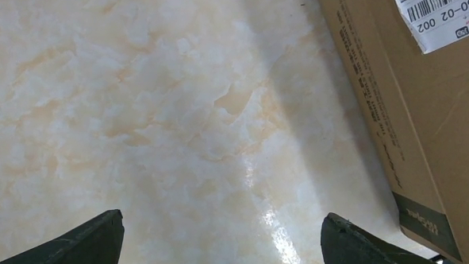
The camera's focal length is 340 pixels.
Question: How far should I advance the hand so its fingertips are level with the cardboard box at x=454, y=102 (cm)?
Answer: I'd say 9.4 cm.

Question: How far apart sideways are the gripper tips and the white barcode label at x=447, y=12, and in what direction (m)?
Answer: It's 0.136 m to the right.

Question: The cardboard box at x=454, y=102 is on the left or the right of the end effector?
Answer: Right, as far as I can tell.

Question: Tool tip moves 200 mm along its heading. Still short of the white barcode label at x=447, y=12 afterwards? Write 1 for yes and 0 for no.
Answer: 0

